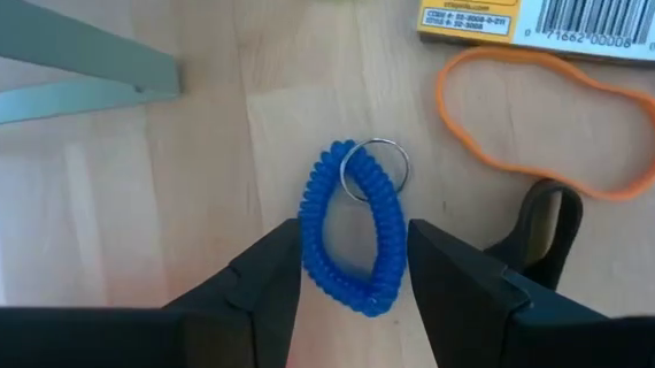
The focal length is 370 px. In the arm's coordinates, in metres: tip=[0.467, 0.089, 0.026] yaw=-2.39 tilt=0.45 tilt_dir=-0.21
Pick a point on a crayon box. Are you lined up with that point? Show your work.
Crayon box: pixel (546, 13)
Spot straight below the gripper: (367, 225)
Error right in the picture ≈ 0.056 m
Error up in the picture ≈ 0.066 m
Picture right, in the arm's axes = (cos(yaw), sin(yaw)) = (cos(-2.39), sin(-2.39)) = (-0.731, -0.683)
Picture up, in the arm's axes = (-sin(yaw), cos(yaw)) = (0.683, -0.731)
Move = error right × picture right + error up × picture up = 0.056 × (-0.731, -0.683) + 0.066 × (0.683, -0.731) = (0.004, -0.086) m
Target = tip + move = (0.467, 0.089) + (0.004, -0.086) = (0.471, 0.003) m
Length of the move = √(0.004² + (-0.086)²) = 0.086 m
Lined up (within 0.02 m)? 0.086 ≥ 0.02, so no
